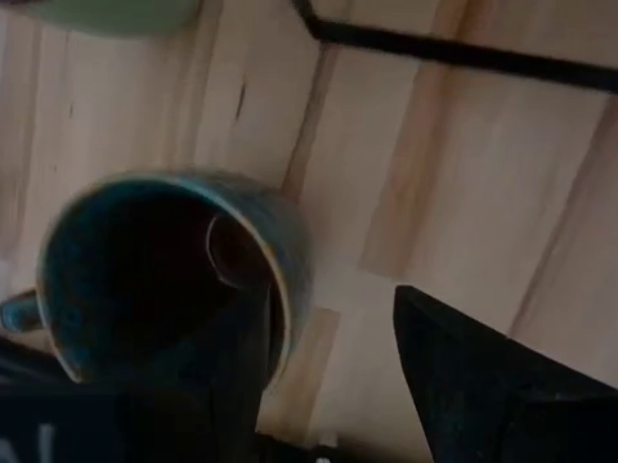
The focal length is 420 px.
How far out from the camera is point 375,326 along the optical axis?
0.243 m

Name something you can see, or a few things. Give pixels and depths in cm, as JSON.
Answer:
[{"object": "dark brown mug", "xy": [165, 278], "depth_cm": 20.7}]

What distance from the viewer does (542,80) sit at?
20.6 centimetres

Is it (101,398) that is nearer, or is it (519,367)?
(101,398)

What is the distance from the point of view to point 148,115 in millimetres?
240

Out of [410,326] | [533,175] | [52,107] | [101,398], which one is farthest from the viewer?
[52,107]

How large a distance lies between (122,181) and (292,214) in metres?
0.103

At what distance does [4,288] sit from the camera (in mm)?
280

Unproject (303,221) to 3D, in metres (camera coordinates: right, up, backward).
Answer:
(-0.003, 0.005, -0.237)

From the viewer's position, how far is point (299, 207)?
237 millimetres

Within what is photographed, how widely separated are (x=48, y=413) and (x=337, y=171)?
20.5 cm

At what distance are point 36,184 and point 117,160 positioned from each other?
0.061 metres

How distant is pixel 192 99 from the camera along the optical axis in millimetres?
234

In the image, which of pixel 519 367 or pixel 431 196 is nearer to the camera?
pixel 519 367

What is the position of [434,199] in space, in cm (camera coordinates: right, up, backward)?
(6.7, 1.7, -22.5)

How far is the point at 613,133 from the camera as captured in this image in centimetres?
20.5

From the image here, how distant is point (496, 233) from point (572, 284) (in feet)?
0.159

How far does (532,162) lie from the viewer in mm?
213
